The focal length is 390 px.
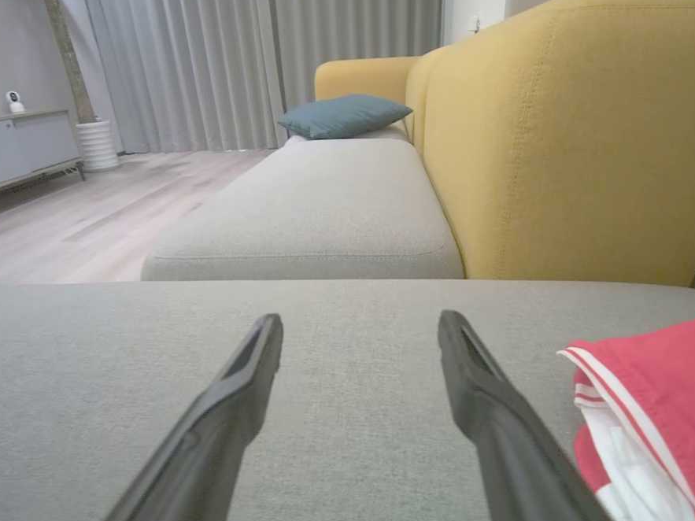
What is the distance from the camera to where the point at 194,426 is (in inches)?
2.76

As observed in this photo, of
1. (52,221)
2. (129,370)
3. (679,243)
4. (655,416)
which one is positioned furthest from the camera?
(52,221)

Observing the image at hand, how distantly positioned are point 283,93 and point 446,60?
108.19 inches

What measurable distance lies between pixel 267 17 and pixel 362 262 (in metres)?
3.47

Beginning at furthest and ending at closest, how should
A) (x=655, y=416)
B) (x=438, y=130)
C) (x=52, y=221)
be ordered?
(x=52, y=221), (x=438, y=130), (x=655, y=416)

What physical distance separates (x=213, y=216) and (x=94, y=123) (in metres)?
3.03

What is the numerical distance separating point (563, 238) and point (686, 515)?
42.8 cm

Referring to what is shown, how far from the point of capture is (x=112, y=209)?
2.16 meters

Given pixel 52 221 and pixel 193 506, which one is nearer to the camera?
pixel 193 506

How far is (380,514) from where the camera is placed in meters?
0.19

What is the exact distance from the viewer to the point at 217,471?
0.218ft

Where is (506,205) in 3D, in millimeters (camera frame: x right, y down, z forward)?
(216, -75, 529)

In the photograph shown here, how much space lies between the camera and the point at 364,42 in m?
3.38

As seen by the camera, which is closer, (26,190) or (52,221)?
(52,221)

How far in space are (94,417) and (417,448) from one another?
223 mm

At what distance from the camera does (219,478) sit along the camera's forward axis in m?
0.07

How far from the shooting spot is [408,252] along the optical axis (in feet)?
2.05

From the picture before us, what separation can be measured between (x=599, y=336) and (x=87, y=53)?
4.36 meters

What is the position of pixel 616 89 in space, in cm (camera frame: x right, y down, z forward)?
(30.3, -19.3, 43.9)

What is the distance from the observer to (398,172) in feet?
3.36

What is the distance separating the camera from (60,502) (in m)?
0.21

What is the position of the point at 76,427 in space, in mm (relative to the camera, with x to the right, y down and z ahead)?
(-185, 114, 255)

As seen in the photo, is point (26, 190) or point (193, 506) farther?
point (26, 190)
